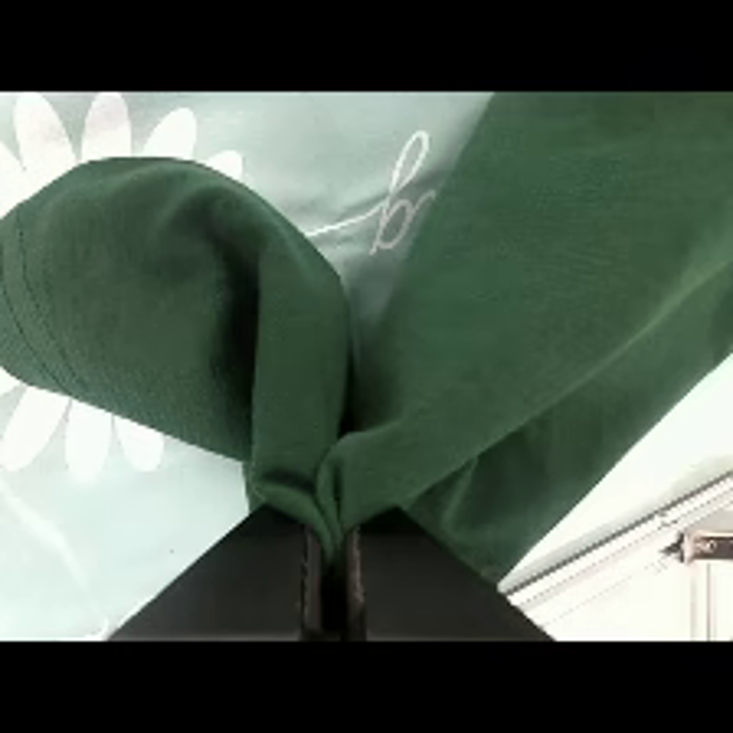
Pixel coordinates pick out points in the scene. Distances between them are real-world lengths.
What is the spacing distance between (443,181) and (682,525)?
0.725 ft

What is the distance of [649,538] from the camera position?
38.6 cm

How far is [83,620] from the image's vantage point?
0.891ft

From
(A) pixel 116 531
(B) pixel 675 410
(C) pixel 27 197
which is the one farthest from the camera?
(B) pixel 675 410

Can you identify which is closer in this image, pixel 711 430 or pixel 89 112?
pixel 89 112

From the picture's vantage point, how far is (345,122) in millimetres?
260

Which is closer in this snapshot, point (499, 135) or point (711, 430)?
point (499, 135)

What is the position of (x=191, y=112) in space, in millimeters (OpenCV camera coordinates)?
(-45, -81, 238)

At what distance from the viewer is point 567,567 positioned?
1.215 ft

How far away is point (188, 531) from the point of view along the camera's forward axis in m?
0.279

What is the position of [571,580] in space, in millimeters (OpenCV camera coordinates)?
(109, 96, 372)

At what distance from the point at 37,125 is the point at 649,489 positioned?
31.3 centimetres

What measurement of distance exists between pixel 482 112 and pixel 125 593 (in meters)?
0.213

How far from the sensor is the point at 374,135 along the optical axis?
266 millimetres

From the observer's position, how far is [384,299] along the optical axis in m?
0.285

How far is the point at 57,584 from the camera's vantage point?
26.4 centimetres

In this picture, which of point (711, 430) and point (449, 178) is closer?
point (449, 178)

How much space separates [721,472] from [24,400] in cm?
33.8

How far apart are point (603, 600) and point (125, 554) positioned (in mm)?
237

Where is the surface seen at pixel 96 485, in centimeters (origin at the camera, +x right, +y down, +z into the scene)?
(-8.1, 3.5, 25.9)

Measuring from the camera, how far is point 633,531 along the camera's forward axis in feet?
1.257

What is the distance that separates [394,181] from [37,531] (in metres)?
0.168

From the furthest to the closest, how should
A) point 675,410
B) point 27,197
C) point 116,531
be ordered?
1. point 675,410
2. point 116,531
3. point 27,197
